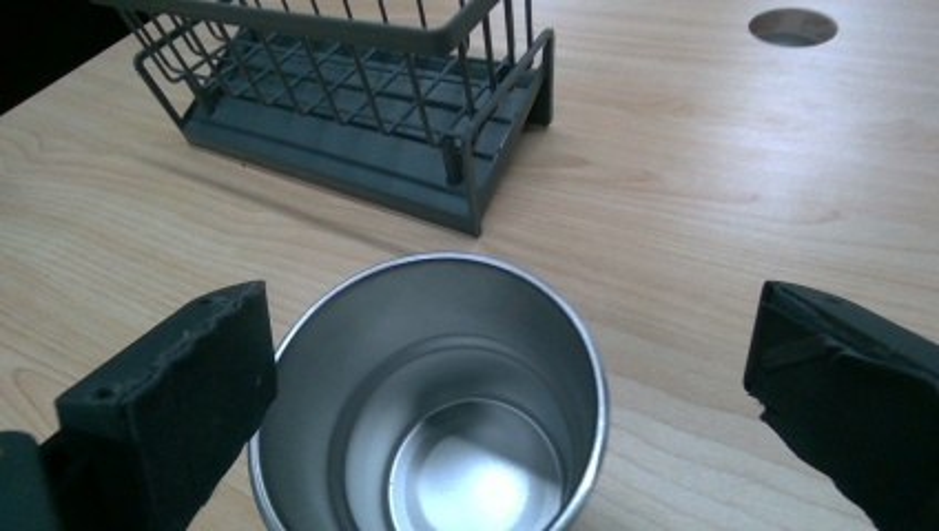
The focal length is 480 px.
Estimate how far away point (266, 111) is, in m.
0.299
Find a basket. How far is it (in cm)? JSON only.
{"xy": [373, 96], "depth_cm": 25.6}
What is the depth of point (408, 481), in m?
0.163
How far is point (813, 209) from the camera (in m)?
0.220
